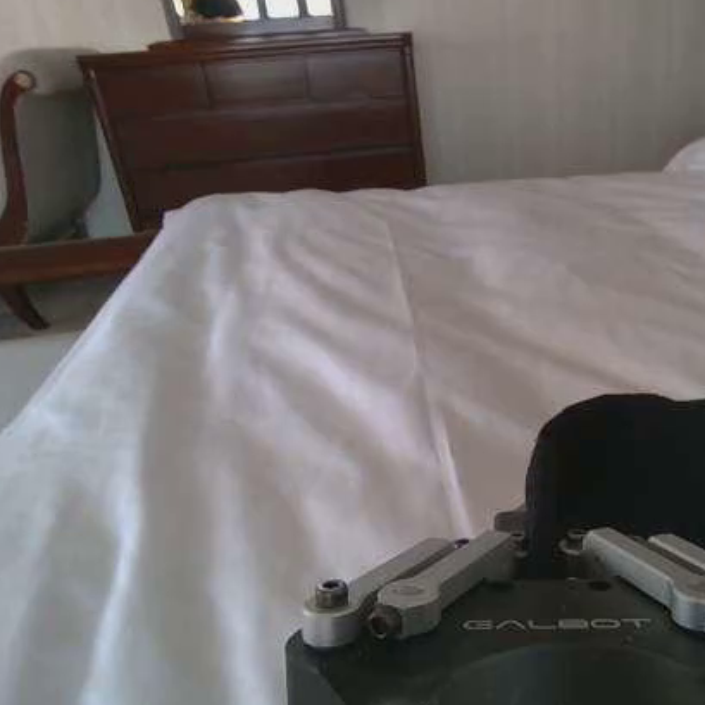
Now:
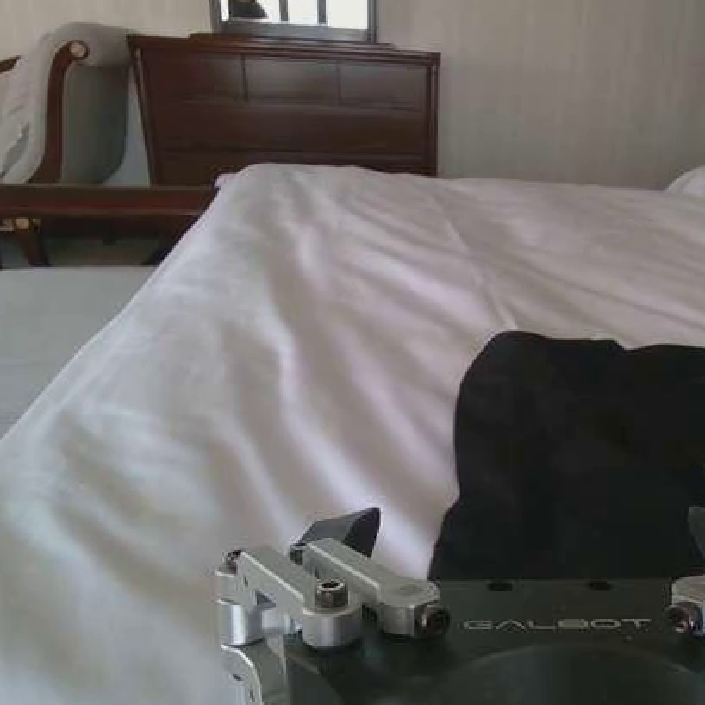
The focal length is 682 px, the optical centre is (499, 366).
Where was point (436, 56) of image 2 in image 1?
[408, 36]
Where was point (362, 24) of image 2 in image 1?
[328, 10]
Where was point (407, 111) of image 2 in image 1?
[385, 100]
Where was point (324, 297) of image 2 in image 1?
[218, 417]
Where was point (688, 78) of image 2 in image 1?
[687, 24]
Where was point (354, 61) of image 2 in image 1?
[320, 53]
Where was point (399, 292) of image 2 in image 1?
[312, 398]
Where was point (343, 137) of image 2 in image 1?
[320, 136]
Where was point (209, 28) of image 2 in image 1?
[167, 35]
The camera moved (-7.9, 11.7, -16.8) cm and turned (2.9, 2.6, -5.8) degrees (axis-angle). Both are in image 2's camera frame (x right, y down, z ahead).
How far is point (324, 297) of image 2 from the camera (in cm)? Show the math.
Match in image 1: (218, 417)
Lens distortion: small
With the camera's turn undone = (218, 417) rotated by (-2.9, -2.6, 5.8) degrees = (174, 422)
Shift in x = 174 - 324 = -150 px
Pixels from centre = 174 - 499 = -325 px
Depth = (focal length * move right - pixels from centre * move ahead) / shift = (682 * (-7.9) - (-325) * (-16.8)) / (-150) = (-5387.8 - 5460) / (-150) = -10847.8 / (-150) = 72.3 cm
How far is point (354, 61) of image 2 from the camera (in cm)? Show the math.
Match in image 1: (320, 53)
Lens distortion: small
With the camera's turn undone = (320, 53) rotated by (-2.9, -2.6, 5.8) degrees = (322, 73)
Shift in x = 322 - 354 = -32 px
Pixels from centre = 322 - 499 = -177 px
Depth = (focal length * move right - pixels from centre * move ahead) / shift = (682 * (-7.9) - (-177) * (-16.8)) / (-32) = (-5387.8 - 2973.6) / (-32) = -8361.4 / (-32) = 261.3 cm
